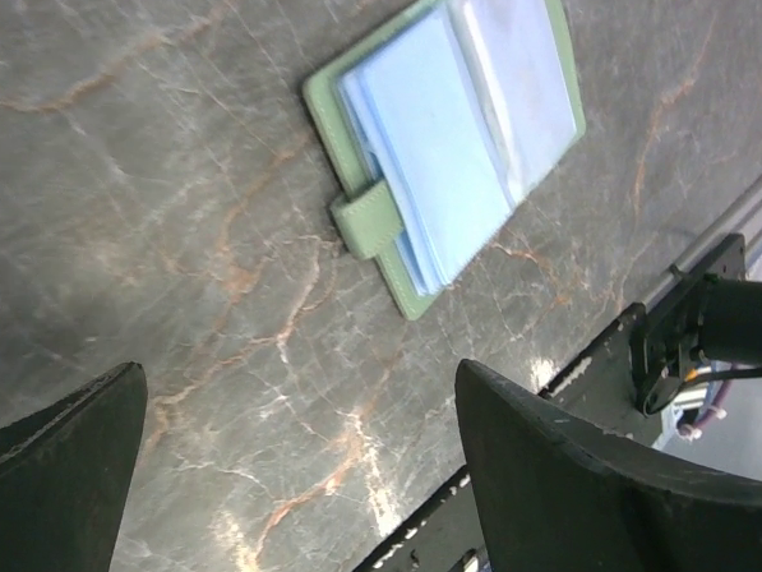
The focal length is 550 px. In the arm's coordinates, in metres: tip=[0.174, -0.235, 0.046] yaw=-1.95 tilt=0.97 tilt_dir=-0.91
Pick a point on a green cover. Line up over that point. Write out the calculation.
Green cover: at (363, 210)
Spot straight below the gripper: (228, 354)
Gap right in the image ~ 0.046 m
Gap up in the image ~ 0.047 m
Image right, in the arm's axes = (cos(yaw), sin(yaw)) = (cos(-1.95), sin(-1.95)) = (-0.370, -0.929)
Image up, in the arm's axes = (-sin(yaw), cos(yaw)) = (0.929, -0.370)
Move = gap right * image right + gap up * image up = 0.046 * (-0.370, -0.929) + 0.047 * (0.929, -0.370) = (0.027, -0.060) m
Goal = tip + move = (0.174, -0.235) + (0.027, -0.060) = (0.201, -0.295) m
Length of the move = sqrt(0.027**2 + (-0.060)**2) = 0.066 m
Lined up before the move (within 0.02 m)? 0.066 >= 0.02, so no
